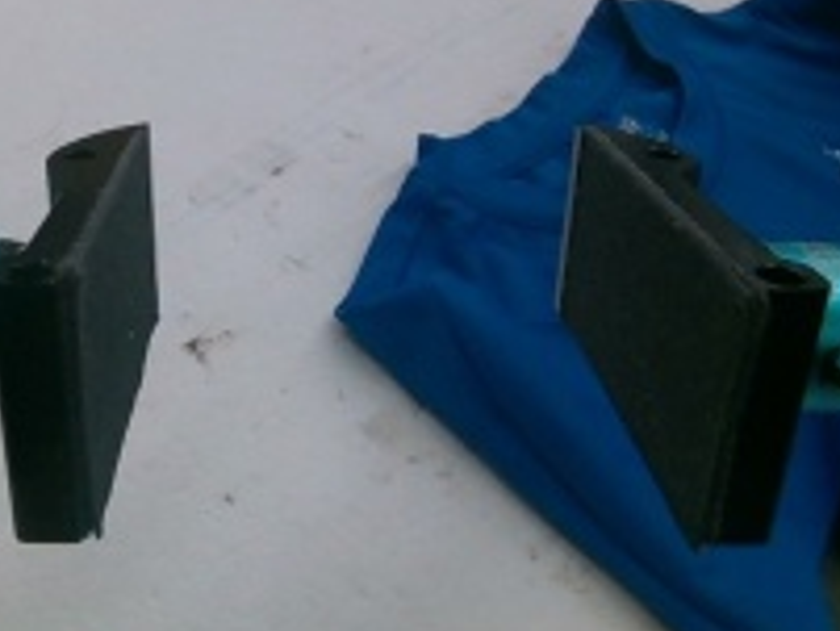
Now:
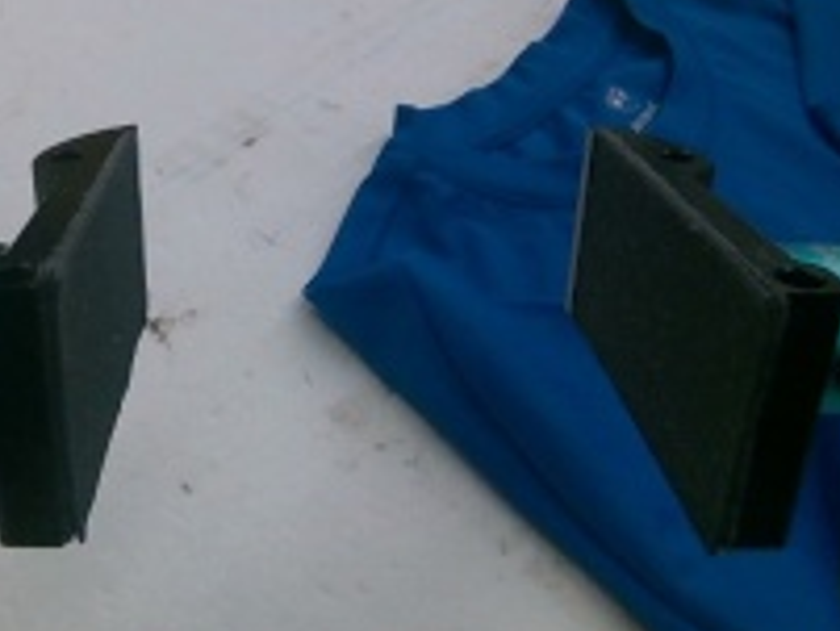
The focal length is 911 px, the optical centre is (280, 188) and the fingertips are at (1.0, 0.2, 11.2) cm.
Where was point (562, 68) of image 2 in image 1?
[576, 99]
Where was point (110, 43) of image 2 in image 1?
[140, 77]
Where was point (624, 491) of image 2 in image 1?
[647, 499]
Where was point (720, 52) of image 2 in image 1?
[728, 83]
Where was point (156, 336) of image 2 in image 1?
[195, 356]
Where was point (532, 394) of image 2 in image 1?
[557, 409]
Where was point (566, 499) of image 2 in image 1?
[592, 507]
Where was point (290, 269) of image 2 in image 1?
[321, 292]
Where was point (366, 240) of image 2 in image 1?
[393, 264]
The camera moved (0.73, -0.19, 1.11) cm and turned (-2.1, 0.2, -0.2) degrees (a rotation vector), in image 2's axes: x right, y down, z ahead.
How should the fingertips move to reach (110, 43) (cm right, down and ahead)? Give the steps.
Same point in image 1: (140, 77)
Lens distortion: small
With the camera's turn undone = (140, 77) rotated by (2.1, -0.2, 0.2) degrees = (136, 42)
Disparity in x = 136 - 110 = 26 px
Pixels from centre = 136 - 280 = -144 px
Depth = (focal length * move right - pixels from centre * move ahead) / disparity = (911 * 0.73 - (-144) * 1.11) / 26 = (665.03 - (-159.84)) / 26 = 824.87 / 26 = 31.7 cm
Right of the camera = (x - centre x) * depth / focal length = (110 - 280) * 31.7 / 911 = -5.9 cm
Down from the camera = (y - centre y) * depth / focal length = (43 - 188) * 31.7 / 911 = -5.0 cm
From the fingertips = (right, down, depth) - fingertips = (-5.9, -5.0, 31.7) - (1.0, 0.2, 11.2) = (-6.9, -5.2, 20.5) cm
Between the fingers? no
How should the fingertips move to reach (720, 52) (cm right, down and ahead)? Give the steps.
Same point in image 1: (728, 83)
Lens distortion: small
With the camera's turn undone = (728, 83) rotated by (2.1, -0.2, 0.2) degrees = (727, 51)
Disparity in x = 727 - 720 = 7 px, too small to triangulate
Estimated depth ≈ 31.4 cm
Right of the camera = (x - centre x) * depth / focal length = (720 - 280) * 31.4 / 911 = 15.2 cm
Down from the camera = (y - centre y) * depth / focal length = (52 - 188) * 31.4 / 911 = -4.7 cm
From the fingertips = (right, down, depth) - fingertips = (15.2, -4.7, 31.4) - (1.0, 0.2, 11.2) = (14.2, -4.9, 20.2) cm
Between the fingers? no
